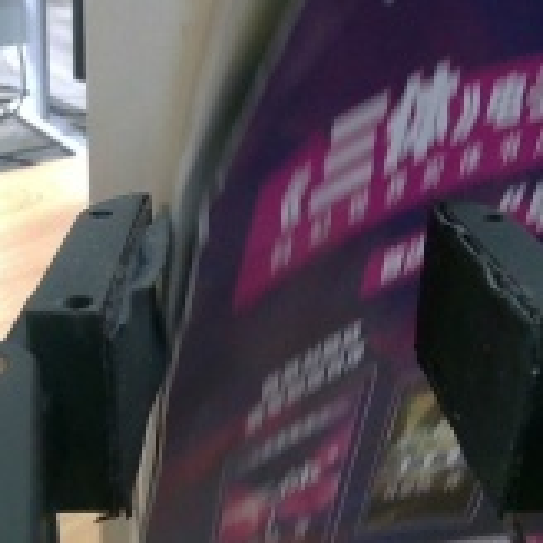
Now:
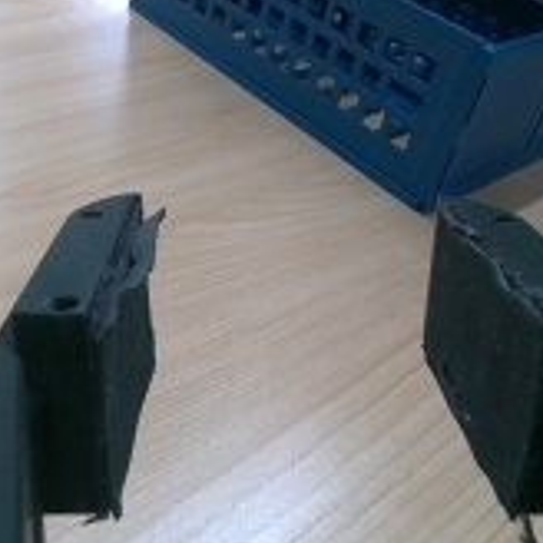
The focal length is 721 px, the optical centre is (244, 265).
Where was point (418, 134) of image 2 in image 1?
hidden
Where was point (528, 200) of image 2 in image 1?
hidden
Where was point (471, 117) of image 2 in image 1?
hidden
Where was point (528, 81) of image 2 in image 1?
hidden
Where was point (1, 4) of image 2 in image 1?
out of view
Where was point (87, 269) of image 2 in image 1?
on the gripper
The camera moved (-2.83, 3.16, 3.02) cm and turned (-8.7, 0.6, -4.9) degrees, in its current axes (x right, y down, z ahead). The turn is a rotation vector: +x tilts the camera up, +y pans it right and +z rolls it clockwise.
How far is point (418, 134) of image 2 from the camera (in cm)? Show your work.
In image 1: hidden, so can't triangulate
Depth by eye ≈ 34.0 cm
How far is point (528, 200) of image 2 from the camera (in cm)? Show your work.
In image 1: hidden, so can't triangulate
Depth by eye ≈ 38.2 cm
